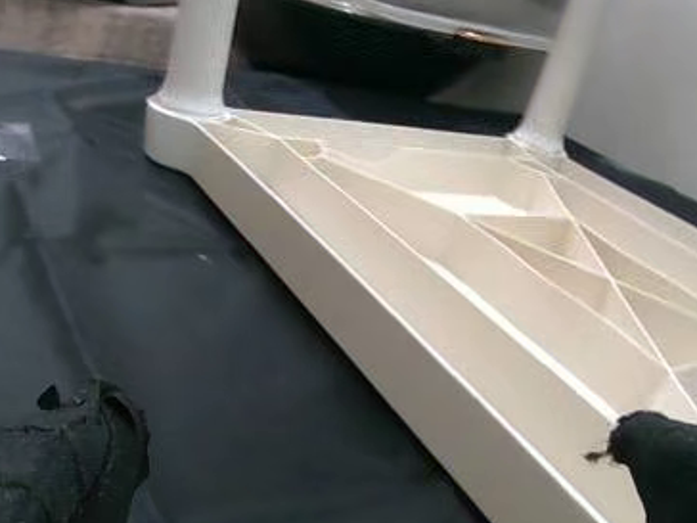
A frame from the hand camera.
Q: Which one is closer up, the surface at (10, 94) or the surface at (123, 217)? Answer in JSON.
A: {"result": "surface at (123, 217)"}
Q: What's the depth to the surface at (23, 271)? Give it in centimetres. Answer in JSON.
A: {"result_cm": 33.5}
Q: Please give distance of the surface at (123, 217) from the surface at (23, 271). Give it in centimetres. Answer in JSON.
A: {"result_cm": 8.3}
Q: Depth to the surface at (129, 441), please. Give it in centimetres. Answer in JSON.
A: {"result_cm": 9.1}
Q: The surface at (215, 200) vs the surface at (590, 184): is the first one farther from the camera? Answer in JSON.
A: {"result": false}
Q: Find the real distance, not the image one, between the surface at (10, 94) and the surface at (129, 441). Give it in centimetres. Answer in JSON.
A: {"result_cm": 51.9}
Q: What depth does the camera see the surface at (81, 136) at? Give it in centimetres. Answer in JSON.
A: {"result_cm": 50.4}
